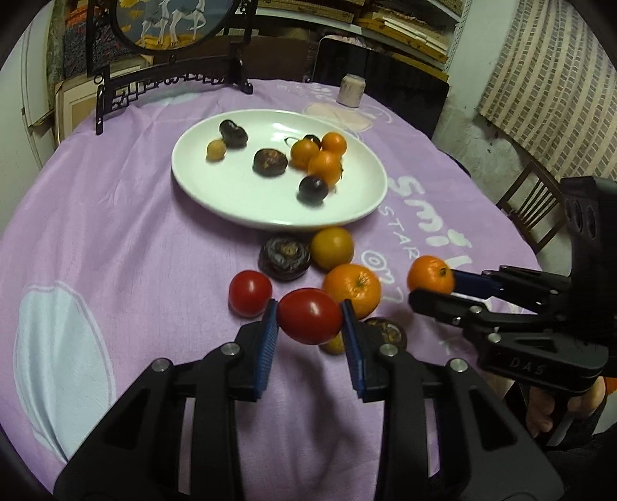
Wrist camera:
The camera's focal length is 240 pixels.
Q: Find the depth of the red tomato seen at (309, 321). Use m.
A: About 0.101 m
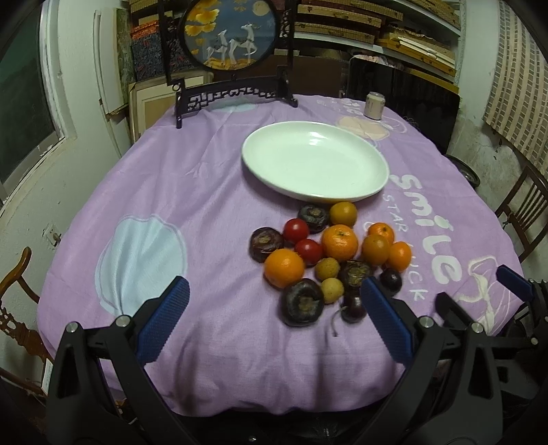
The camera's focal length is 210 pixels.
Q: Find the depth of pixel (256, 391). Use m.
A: About 0.128 m
